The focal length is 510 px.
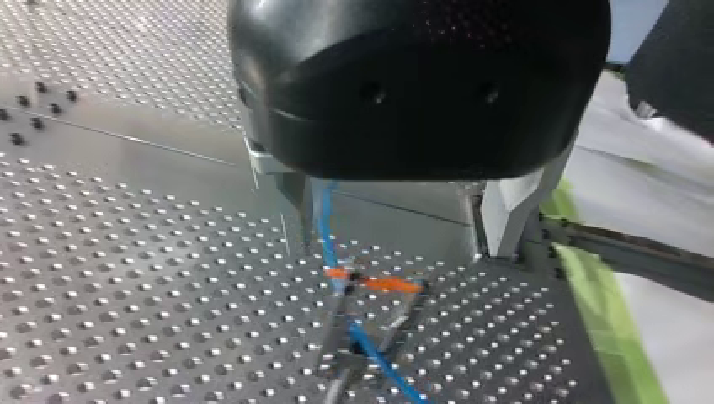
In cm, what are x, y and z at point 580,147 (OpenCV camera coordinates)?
(31.3, -10.2, 73.9)

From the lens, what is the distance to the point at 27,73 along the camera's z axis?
521 millimetres

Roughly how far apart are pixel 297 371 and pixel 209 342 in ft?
0.20

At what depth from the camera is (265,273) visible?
1.286 feet

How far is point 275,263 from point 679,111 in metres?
0.90

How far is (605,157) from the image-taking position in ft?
2.40

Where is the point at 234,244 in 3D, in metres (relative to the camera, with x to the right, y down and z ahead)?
(-0.102, 0.021, 0.408)

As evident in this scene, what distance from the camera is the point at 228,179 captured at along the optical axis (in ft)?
1.55

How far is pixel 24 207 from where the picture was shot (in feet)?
1.25

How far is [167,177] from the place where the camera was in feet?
1.48

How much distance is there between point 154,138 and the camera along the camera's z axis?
48.9 cm

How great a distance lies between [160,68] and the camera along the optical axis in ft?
1.97

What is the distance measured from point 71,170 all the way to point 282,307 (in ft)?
0.71

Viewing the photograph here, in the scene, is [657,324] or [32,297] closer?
[32,297]

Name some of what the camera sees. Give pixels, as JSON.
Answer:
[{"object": "orange-tabbed fork clip", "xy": [371, 285]}, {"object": "thin blue cable", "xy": [324, 221]}]

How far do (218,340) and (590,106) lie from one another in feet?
2.75

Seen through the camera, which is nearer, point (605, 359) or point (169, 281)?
point (169, 281)

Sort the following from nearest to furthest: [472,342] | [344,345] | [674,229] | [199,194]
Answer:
1. [344,345]
2. [472,342]
3. [199,194]
4. [674,229]
